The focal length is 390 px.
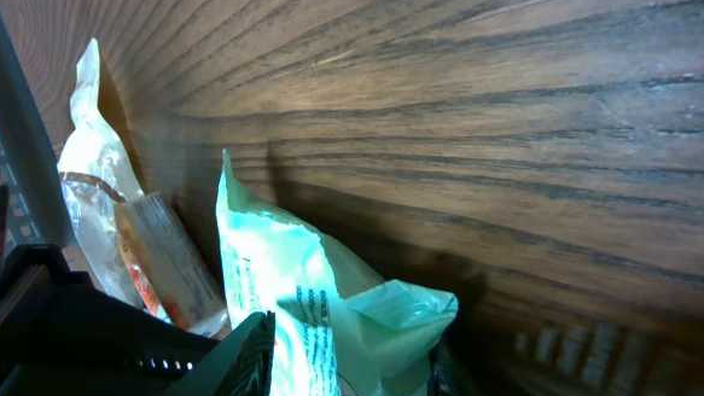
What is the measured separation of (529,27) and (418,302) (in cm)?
5.4

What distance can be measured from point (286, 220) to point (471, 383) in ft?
0.188

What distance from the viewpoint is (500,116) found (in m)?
0.068

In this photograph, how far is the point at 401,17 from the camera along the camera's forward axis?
75 mm

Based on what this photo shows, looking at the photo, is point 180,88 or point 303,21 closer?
point 303,21

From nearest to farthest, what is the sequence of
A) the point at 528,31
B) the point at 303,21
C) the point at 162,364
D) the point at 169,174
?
the point at 528,31, the point at 303,21, the point at 162,364, the point at 169,174

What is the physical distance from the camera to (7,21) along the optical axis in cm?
42.5

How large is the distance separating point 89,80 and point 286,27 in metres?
0.186

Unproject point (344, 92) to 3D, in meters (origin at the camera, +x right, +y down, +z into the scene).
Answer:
(-0.002, -0.025, 0.093)

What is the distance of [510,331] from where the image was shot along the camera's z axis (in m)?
0.081

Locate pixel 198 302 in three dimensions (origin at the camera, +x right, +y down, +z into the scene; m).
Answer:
(-0.074, 0.050, 0.189)

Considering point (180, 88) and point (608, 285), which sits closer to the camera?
point (608, 285)

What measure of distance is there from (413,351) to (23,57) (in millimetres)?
546

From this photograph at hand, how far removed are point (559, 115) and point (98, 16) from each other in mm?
234

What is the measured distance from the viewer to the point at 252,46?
113 millimetres

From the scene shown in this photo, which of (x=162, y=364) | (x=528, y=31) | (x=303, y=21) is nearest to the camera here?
(x=528, y=31)

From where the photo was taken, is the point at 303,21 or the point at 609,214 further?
the point at 303,21

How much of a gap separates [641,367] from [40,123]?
0.610 m

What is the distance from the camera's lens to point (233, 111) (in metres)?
0.133

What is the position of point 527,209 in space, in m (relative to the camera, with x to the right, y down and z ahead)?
(0.031, 0.002, 0.070)

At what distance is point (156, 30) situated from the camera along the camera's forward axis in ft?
0.517

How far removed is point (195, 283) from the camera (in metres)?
0.192

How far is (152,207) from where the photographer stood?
198 mm
